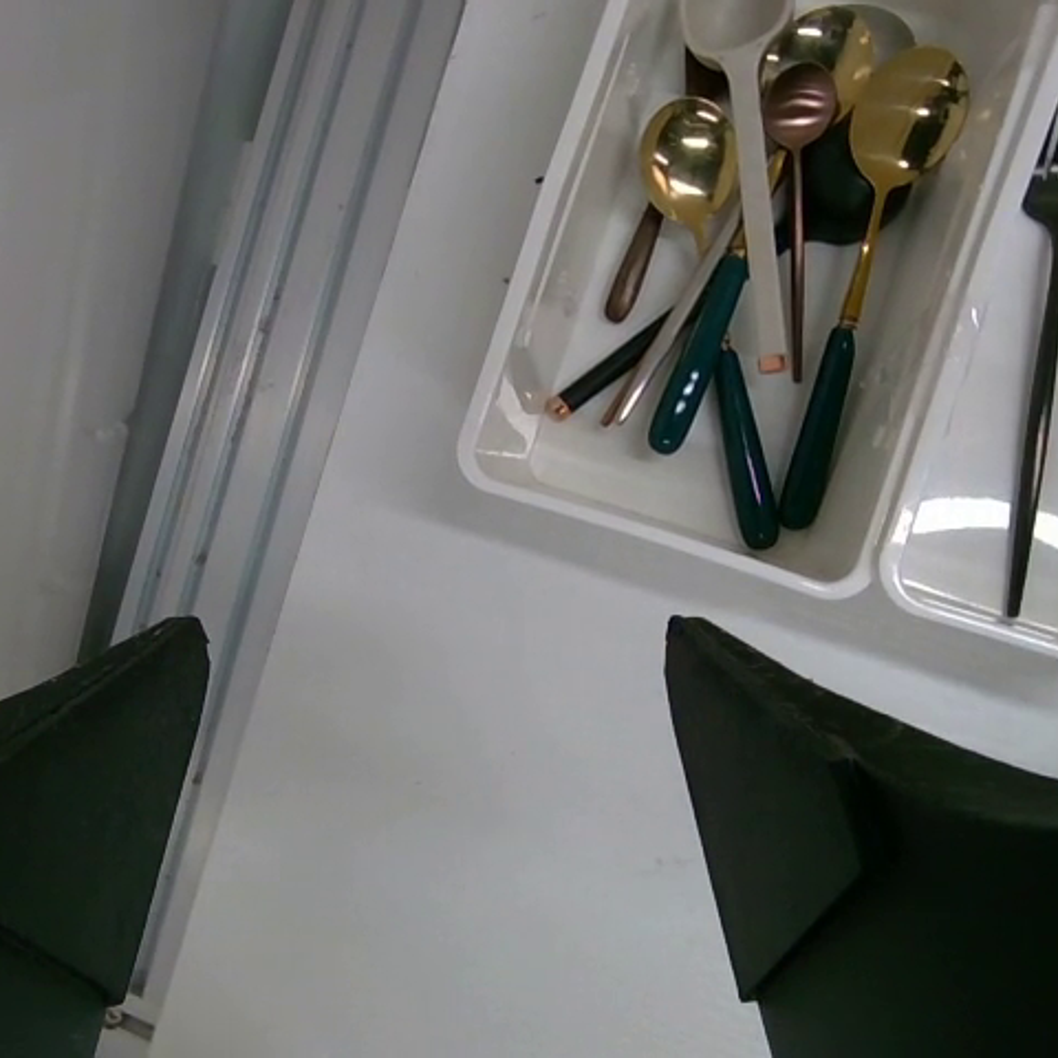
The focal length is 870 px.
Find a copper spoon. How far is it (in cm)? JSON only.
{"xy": [801, 104], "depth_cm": 33.2}
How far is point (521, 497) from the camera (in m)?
0.297
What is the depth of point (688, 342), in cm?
35.0
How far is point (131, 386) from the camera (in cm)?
48.7
